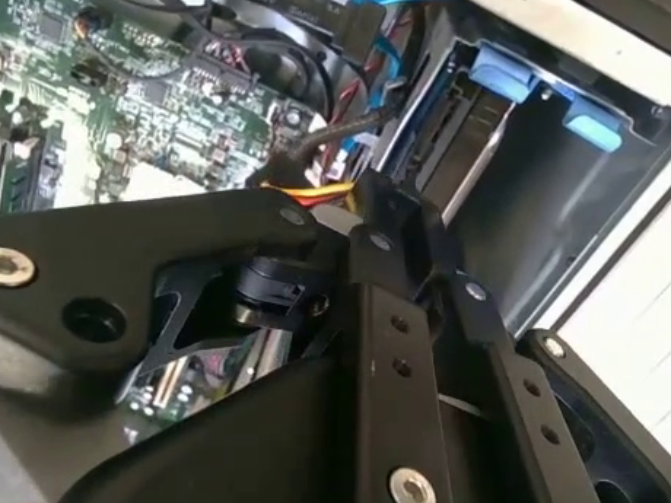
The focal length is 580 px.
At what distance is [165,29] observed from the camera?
0.980 feet

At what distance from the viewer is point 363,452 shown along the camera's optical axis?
66 mm

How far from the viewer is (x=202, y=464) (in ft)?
0.214

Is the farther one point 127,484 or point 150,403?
point 150,403

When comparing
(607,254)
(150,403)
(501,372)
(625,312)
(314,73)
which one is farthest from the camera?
(150,403)

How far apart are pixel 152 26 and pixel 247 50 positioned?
0.168 ft

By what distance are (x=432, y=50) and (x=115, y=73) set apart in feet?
0.662

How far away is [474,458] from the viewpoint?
0.082 meters

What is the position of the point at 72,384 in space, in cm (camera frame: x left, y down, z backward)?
(2.9, 1.5, -6.6)

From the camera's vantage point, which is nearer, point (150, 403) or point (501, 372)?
point (501, 372)

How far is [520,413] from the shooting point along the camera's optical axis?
8.4cm

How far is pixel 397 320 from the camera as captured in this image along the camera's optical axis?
93 mm

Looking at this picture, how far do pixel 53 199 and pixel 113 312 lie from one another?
0.318m

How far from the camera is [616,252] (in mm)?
170

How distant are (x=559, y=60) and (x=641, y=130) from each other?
3.5 centimetres

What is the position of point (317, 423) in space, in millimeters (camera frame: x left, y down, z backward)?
(2, 23, -77)

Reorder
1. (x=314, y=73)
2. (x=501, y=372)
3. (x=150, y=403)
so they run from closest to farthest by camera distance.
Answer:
(x=501, y=372)
(x=314, y=73)
(x=150, y=403)

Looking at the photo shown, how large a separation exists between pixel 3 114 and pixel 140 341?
12.43 inches

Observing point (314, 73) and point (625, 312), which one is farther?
point (625, 312)

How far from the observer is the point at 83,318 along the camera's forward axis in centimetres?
7.3

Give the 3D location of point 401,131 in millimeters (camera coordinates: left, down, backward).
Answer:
(-21, -37, -176)

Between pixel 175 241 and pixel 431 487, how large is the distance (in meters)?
0.051

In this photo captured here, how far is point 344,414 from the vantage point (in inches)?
2.98
